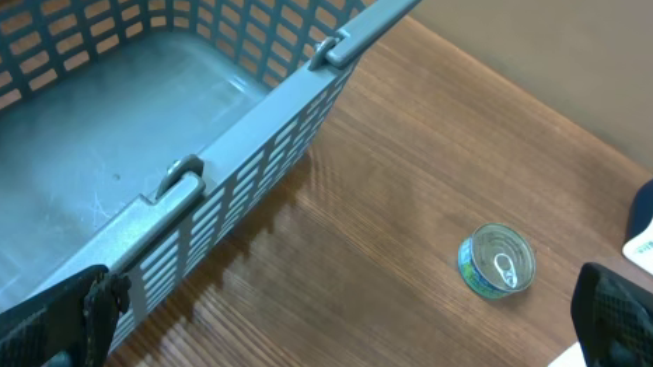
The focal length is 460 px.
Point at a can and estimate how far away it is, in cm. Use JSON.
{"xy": [496, 261], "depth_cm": 47.5}
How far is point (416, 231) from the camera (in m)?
0.507
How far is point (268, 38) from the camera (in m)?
0.472
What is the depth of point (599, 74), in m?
0.642
